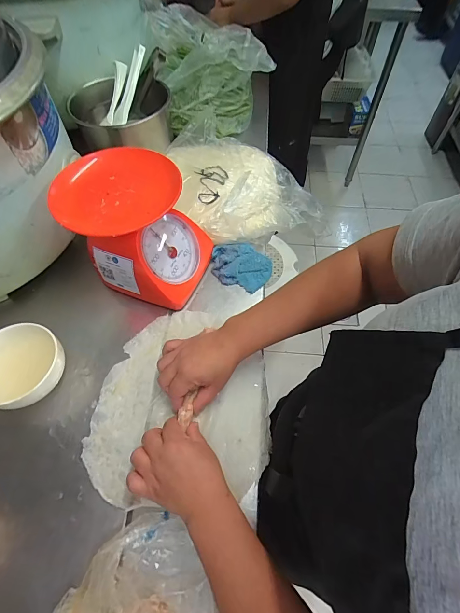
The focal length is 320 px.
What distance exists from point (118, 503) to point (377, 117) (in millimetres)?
2627

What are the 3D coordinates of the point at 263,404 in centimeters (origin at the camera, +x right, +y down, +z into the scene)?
(4.5, 13.2, 43.0)

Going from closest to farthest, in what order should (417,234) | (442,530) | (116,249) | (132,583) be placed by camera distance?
(442,530)
(417,234)
(132,583)
(116,249)

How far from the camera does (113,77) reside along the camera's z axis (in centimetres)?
66.6

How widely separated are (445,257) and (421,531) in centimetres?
18.7

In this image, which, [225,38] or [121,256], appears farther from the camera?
[225,38]

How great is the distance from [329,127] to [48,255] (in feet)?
5.737

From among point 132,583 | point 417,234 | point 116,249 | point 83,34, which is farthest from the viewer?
point 83,34

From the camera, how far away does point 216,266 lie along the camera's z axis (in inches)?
20.93

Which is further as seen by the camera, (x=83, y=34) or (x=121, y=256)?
(x=83, y=34)

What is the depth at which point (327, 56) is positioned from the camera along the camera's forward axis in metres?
1.008

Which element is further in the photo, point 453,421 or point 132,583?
point 132,583

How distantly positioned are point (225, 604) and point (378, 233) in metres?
0.380

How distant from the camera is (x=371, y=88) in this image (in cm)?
154.7

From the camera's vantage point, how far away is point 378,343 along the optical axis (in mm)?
223

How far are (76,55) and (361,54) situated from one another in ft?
4.843

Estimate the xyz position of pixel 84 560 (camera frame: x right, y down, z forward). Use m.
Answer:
(-0.151, 0.265, 0.343)

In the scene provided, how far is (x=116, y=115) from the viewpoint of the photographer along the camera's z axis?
2.171 feet

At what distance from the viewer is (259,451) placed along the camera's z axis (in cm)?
39.8

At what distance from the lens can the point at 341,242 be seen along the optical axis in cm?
166.3

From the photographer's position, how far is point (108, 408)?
42.8cm

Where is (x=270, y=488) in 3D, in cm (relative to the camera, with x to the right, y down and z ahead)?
(4.4, 19.7, 34.7)

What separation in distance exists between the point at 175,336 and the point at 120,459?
0.566ft
